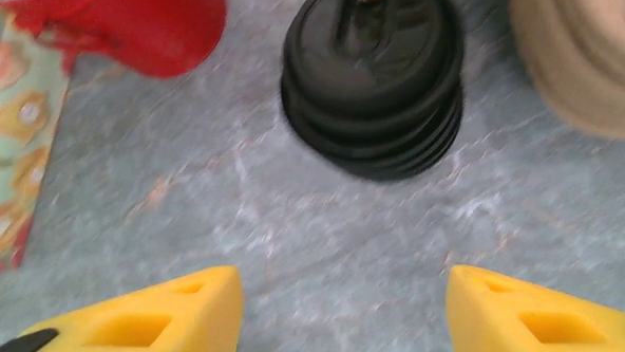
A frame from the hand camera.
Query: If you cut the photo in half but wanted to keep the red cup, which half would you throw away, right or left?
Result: Right
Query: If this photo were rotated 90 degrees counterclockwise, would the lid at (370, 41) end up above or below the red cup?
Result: Above
